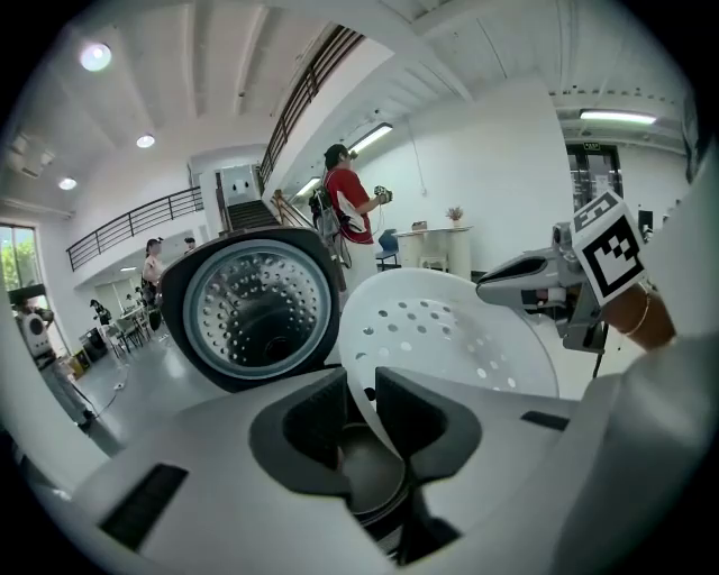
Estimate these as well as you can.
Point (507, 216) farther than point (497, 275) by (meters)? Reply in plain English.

Just about 1.36 metres.

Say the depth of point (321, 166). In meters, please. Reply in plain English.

3.17 metres.

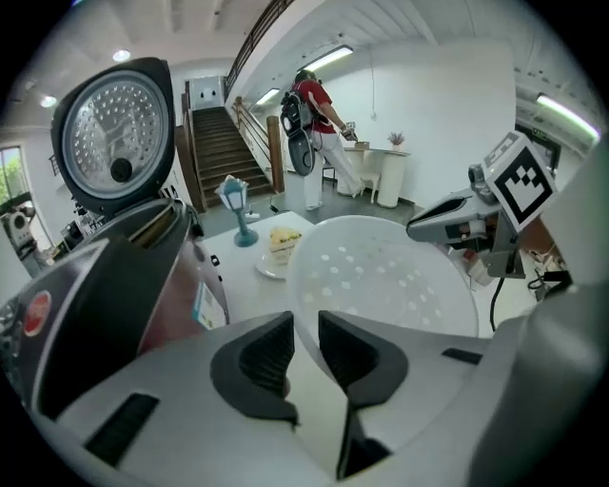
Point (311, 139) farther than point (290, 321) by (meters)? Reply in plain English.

Just about 1.12 metres.

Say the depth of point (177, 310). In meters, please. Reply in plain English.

0.07 metres.

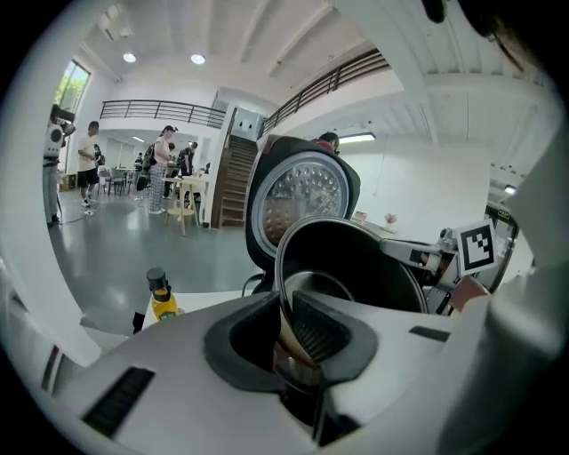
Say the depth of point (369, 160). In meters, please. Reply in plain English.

2.39 metres.

